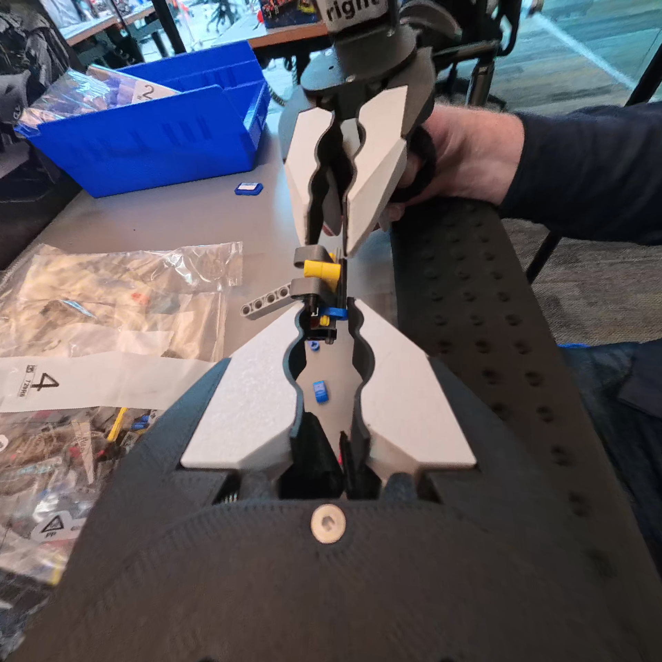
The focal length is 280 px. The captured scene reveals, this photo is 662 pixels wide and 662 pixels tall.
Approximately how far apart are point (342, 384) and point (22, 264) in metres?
0.382

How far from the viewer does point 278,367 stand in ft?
0.294

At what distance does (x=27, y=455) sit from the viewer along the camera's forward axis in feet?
0.573

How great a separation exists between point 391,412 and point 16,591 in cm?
18.4

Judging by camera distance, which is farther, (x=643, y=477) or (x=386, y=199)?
(x=643, y=477)

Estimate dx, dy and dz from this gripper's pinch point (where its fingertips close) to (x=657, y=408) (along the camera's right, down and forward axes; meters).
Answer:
(0.273, 0.081, 0.081)

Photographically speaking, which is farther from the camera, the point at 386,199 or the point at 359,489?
the point at 386,199

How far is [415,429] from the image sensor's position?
2.76 inches

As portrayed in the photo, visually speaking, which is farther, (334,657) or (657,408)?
(657,408)

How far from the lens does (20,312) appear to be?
238 mm

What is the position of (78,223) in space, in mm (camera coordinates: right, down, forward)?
(-369, -156, 406)

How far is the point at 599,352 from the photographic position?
31.1cm

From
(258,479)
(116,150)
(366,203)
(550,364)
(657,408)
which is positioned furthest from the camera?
(116,150)

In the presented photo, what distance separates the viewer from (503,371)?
0.172 meters

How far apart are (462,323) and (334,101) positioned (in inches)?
6.53

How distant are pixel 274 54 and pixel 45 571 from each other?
174.4 centimetres

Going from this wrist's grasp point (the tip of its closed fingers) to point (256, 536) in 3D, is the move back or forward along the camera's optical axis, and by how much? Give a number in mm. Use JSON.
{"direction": "back", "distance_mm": 104}

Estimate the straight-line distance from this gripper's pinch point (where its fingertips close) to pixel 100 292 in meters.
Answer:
0.240

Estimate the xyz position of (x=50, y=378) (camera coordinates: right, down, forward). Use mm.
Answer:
(-206, 35, 205)

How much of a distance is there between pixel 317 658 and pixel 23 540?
225mm

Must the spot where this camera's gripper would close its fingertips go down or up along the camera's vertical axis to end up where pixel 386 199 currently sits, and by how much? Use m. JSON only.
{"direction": "up", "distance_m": 0.052}

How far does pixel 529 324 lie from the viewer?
0.188m

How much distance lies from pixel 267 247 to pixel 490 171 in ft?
0.741

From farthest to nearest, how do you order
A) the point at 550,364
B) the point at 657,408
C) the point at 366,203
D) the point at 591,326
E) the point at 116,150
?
the point at 591,326, the point at 116,150, the point at 657,408, the point at 550,364, the point at 366,203

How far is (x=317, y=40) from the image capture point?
3.843 ft

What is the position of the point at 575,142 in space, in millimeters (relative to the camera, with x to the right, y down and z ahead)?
(207, -159, 235)

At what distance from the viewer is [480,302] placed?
20.1 centimetres
